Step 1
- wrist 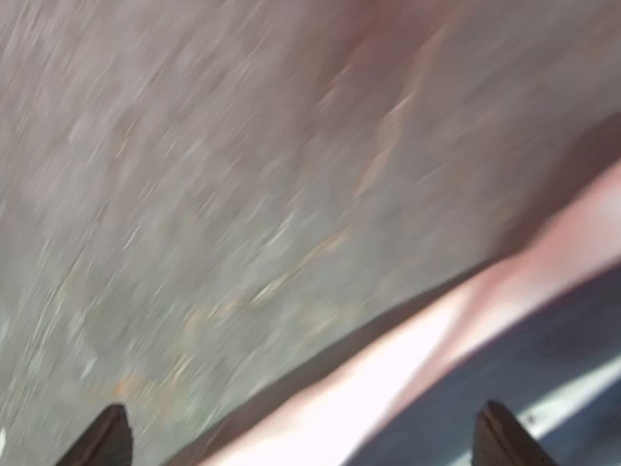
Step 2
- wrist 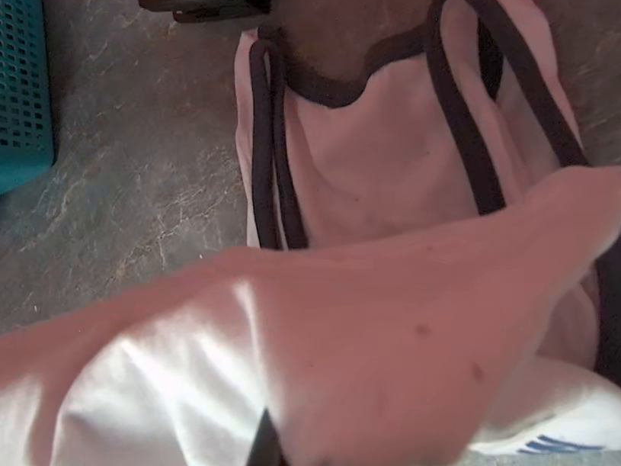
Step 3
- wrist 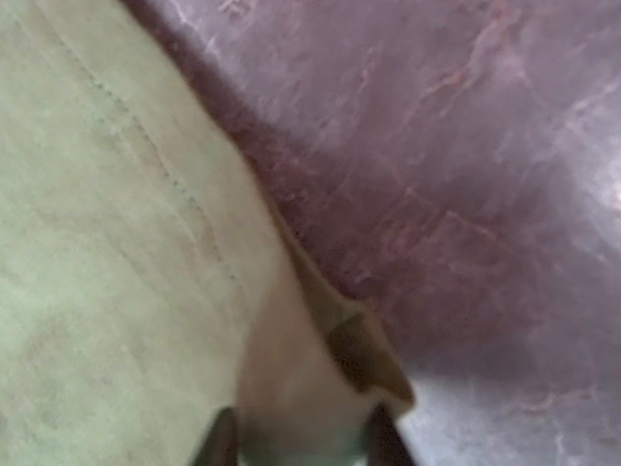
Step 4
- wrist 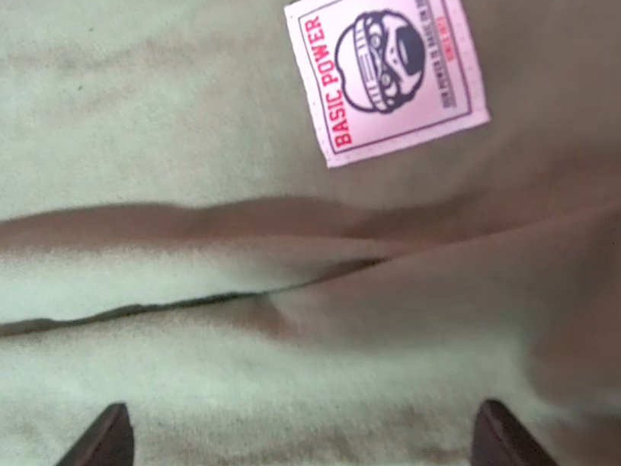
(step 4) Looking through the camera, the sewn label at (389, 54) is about 0.126 metres away.
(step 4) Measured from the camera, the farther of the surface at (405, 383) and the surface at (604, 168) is the surface at (405, 383).
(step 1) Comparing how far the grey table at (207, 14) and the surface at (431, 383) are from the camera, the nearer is the surface at (431, 383).
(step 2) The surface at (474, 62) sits 0.273 metres from the camera.
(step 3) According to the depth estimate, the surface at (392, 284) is 0.103 metres from the camera.
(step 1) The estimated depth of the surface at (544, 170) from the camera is 0.128 metres.
